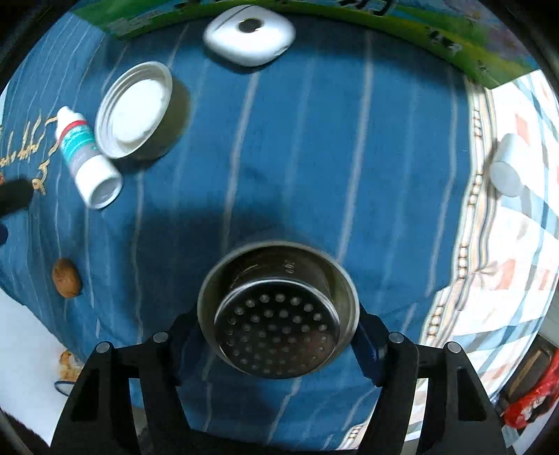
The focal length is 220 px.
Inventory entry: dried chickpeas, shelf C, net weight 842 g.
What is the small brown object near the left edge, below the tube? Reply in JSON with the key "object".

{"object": "nut"}

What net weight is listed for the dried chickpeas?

The listed net weight is 842 g.

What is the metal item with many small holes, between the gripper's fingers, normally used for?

It is normally used for straining, letting liquid through while holding back solids.

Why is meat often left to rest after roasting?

Resting lets the juices settle back through the meat, so fewer run out when it is cut.

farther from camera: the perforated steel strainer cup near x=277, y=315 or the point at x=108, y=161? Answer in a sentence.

The point at x=108, y=161 is further away.

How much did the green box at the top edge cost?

Can't tell from the photo.

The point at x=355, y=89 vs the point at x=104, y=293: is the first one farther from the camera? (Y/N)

N

